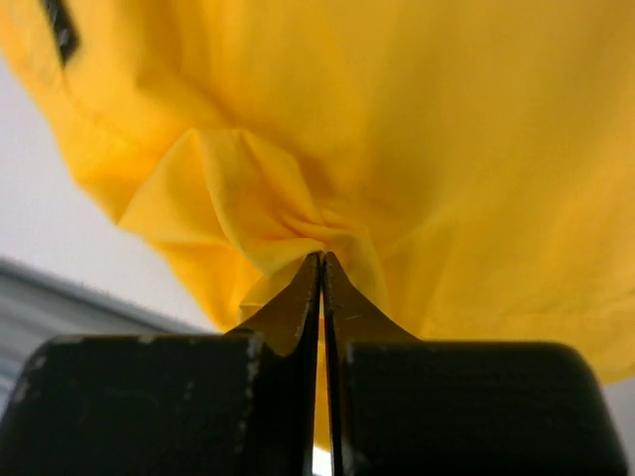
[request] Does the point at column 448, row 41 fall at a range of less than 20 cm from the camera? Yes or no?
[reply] yes
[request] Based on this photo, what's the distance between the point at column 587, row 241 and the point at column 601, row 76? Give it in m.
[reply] 0.075
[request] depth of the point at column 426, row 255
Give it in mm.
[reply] 201
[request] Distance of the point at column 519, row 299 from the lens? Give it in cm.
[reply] 20.1
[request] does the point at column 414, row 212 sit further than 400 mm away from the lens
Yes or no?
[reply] no
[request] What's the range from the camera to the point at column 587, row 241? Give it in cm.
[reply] 18.6
